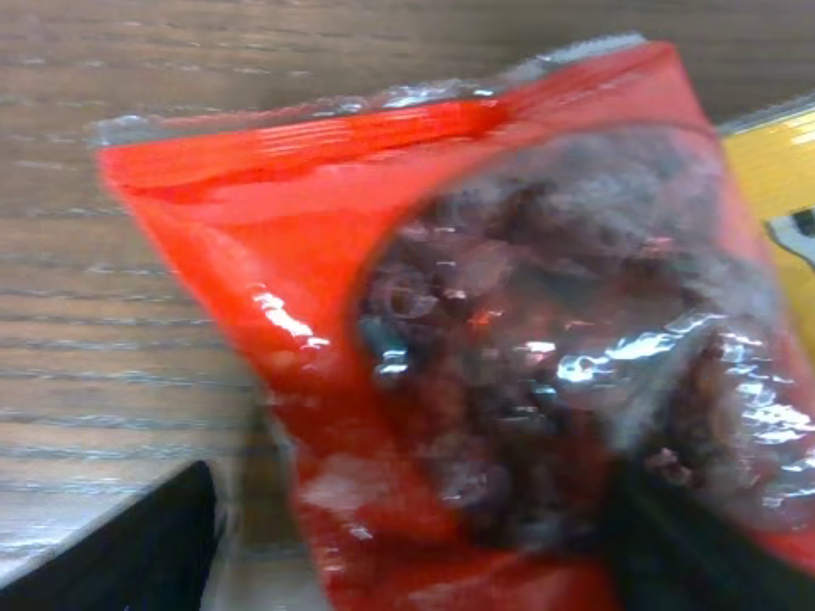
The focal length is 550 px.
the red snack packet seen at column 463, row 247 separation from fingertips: 4.6 centimeters.
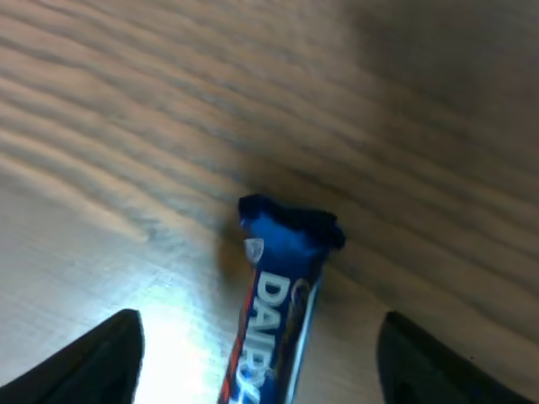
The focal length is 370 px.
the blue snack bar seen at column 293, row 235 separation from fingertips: 3.6 centimeters.
